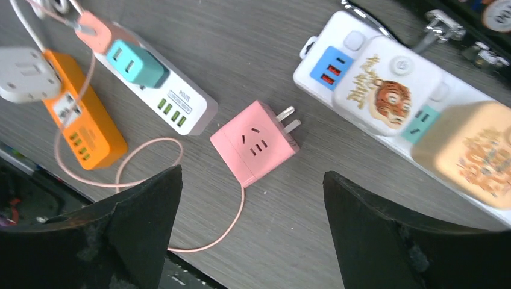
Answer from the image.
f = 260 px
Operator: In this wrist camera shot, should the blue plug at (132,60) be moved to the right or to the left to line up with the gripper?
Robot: Right.
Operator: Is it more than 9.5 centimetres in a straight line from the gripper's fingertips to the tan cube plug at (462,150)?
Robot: Yes.
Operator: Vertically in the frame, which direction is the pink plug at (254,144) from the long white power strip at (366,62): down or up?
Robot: Down.
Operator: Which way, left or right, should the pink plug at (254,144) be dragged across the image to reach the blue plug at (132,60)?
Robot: Left.
